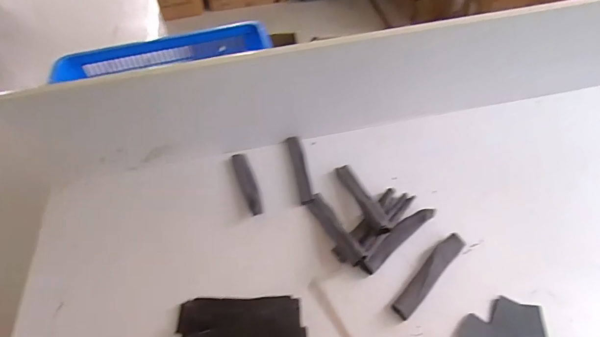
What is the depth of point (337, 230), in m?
0.729
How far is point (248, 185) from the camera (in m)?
0.804
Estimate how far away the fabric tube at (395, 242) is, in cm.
72.2
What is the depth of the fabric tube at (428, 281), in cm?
67.3
